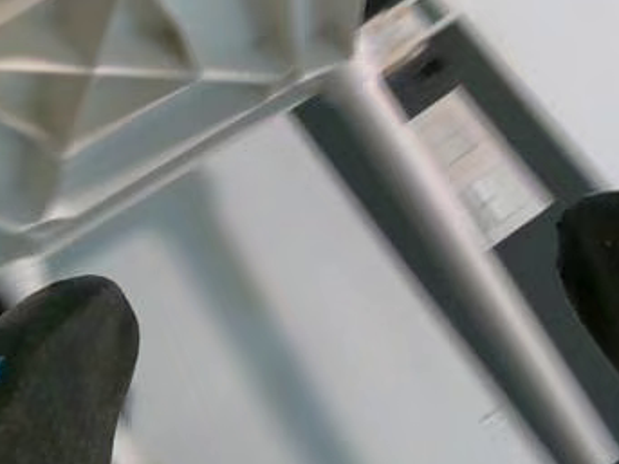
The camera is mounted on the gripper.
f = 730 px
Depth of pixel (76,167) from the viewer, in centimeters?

38.0 centimeters

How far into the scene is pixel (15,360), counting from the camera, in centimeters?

7.2 centimeters

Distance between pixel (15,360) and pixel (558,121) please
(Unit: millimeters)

730 millimeters

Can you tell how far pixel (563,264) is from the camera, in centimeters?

10.4 centimeters

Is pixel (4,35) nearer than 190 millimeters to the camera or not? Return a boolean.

False

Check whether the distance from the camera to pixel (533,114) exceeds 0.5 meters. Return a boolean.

True

